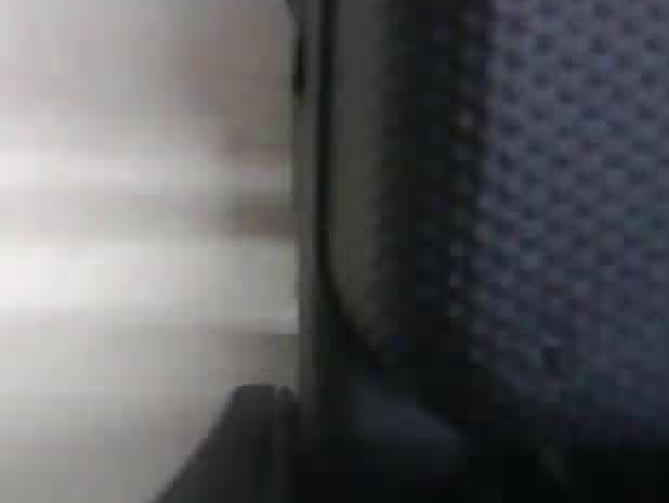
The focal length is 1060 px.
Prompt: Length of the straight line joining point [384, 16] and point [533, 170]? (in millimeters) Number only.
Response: 16

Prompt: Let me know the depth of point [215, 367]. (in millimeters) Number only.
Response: 137

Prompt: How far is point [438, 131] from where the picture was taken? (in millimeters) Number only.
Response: 81

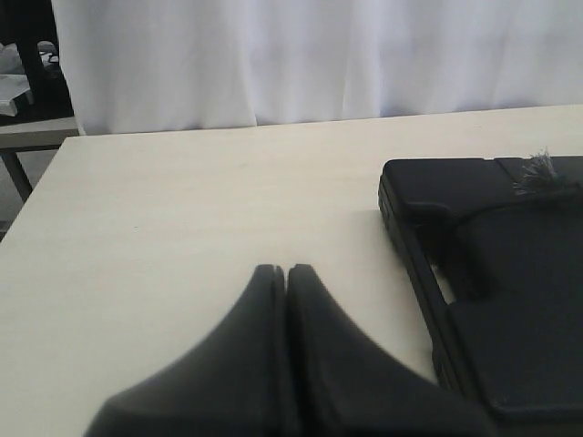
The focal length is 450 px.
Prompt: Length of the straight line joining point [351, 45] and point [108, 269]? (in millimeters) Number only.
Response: 436

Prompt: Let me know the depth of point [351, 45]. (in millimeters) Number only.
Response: 632

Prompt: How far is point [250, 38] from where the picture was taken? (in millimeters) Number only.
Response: 608

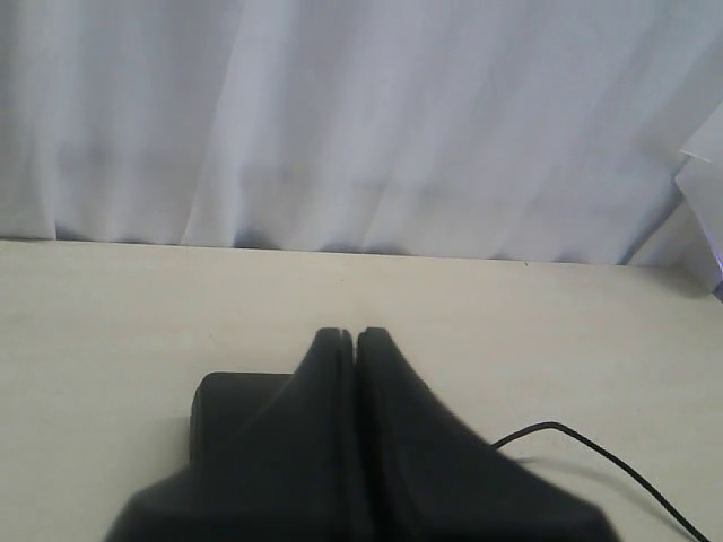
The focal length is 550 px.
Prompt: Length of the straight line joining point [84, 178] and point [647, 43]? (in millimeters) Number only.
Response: 690

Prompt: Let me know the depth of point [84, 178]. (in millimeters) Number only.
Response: 583

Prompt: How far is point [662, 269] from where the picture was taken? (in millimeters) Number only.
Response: 1097

